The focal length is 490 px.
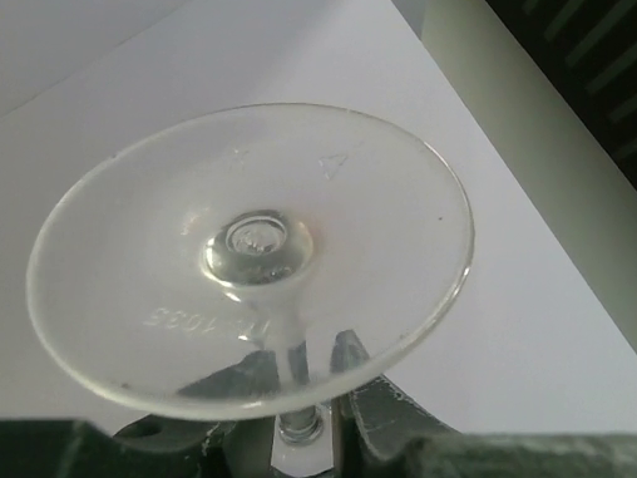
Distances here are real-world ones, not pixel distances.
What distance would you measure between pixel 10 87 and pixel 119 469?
32.51 inches

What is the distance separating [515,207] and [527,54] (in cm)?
167.1

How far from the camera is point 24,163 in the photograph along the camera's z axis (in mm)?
735

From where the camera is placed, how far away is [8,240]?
2.337 feet

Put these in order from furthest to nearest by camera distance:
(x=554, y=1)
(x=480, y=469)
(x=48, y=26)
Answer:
(x=554, y=1), (x=48, y=26), (x=480, y=469)

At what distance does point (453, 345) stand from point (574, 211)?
1530 mm

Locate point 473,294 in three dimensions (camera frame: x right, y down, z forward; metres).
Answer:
(0.230, 0.082, 0.715)

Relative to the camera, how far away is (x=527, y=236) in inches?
28.68

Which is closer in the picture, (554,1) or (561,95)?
(554,1)

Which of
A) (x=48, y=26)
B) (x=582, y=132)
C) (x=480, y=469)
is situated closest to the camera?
(x=480, y=469)

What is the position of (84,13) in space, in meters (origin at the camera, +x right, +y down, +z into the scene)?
(-0.319, -0.308, 0.677)

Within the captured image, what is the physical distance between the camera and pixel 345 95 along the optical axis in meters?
0.749

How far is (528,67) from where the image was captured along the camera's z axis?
6.833 ft

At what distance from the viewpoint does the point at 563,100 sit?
2.056 metres

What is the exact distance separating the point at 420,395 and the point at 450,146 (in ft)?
1.225

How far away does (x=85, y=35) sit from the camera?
71.1 centimetres

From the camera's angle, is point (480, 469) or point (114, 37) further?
point (114, 37)

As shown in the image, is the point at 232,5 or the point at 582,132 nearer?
the point at 232,5

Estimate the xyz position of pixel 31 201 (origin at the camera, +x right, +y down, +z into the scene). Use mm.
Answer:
(-421, -55, 724)

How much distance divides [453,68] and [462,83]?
0.251ft

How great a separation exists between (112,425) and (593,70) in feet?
6.768

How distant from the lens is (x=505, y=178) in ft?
2.420

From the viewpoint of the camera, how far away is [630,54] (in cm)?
172.8
